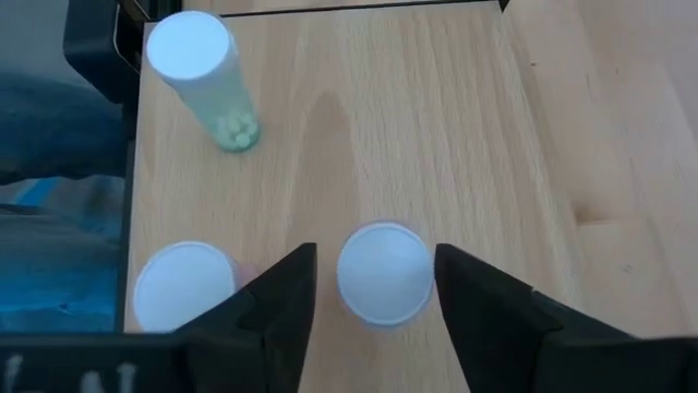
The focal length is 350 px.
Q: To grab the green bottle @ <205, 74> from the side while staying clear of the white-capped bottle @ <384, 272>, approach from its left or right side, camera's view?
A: Left
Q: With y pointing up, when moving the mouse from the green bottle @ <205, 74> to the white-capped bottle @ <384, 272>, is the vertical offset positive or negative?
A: Negative
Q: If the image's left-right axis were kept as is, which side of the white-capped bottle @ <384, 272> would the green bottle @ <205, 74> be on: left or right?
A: Left
